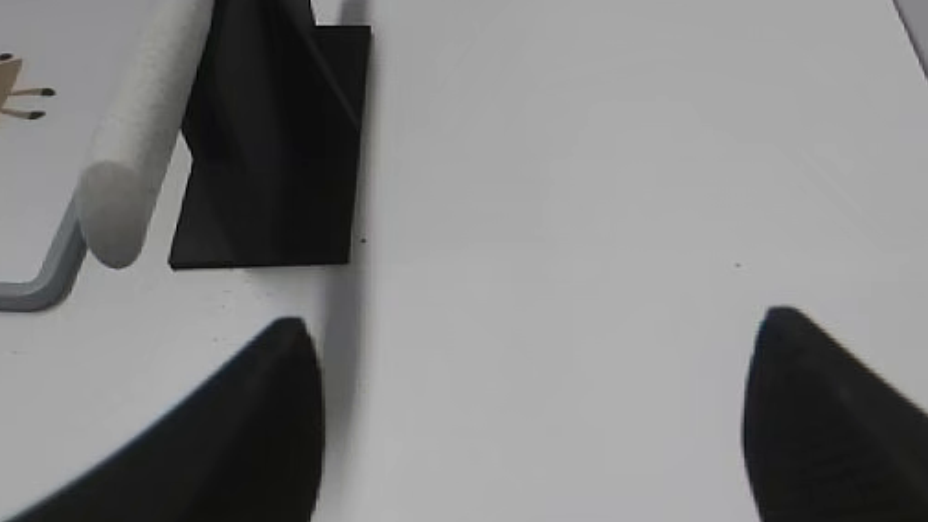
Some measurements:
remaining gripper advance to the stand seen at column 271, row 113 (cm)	27
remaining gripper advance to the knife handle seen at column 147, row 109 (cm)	15
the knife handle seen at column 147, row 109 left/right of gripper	left
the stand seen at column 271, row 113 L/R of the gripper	left
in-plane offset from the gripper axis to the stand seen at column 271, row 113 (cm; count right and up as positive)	[-11, -5]
